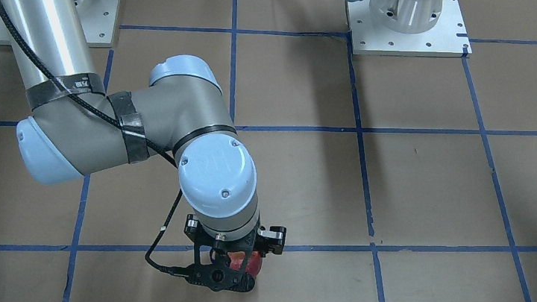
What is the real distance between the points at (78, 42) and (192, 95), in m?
0.131
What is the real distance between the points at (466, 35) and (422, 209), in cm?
43.9
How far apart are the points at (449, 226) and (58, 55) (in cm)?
67.2
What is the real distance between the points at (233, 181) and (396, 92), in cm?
61.9
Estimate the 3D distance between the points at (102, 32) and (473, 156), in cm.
76.7
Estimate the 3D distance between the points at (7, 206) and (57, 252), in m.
0.125
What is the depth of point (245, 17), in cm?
111.0
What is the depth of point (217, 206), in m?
0.520
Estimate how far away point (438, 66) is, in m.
1.079
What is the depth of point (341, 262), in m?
0.850
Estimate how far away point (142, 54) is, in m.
1.044
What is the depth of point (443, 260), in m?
0.861
